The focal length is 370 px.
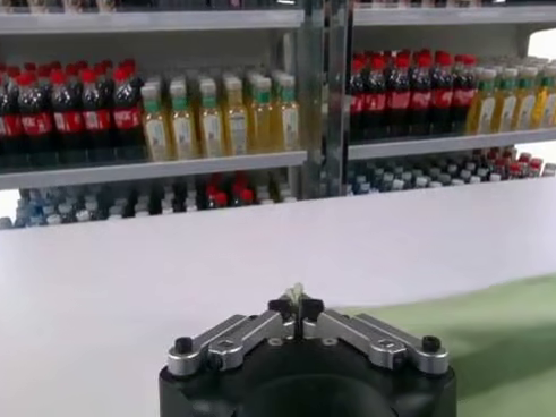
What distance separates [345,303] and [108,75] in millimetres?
899

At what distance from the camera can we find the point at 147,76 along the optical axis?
1144 mm

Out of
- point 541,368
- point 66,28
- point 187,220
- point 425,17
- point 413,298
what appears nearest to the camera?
point 541,368

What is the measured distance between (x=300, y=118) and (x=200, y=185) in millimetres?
410

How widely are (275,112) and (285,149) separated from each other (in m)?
0.104

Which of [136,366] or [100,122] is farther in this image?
[100,122]

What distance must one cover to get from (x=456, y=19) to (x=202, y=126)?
761 mm

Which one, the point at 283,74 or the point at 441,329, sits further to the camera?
the point at 283,74

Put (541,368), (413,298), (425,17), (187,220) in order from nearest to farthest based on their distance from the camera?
(541,368) → (413,298) → (187,220) → (425,17)

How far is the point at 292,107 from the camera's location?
102.7 cm

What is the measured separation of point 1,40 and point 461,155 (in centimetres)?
160.2

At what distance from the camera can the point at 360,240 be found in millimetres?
436

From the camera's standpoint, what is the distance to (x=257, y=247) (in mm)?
422

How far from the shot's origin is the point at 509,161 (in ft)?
4.333

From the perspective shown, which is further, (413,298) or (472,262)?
(472,262)

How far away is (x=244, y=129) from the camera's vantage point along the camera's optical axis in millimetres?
1017

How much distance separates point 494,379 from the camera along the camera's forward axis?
10.02 inches

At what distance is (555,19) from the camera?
108.7 cm

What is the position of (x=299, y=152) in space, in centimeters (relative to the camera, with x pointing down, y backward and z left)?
(-15.8, -105.4, -6.0)

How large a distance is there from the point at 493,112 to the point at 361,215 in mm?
924

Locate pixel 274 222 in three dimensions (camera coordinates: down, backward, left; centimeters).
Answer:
(1.8, -47.7, 0.5)

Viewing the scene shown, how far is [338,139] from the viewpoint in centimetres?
94.4

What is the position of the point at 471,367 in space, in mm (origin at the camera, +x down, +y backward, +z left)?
(113, -263, -138)
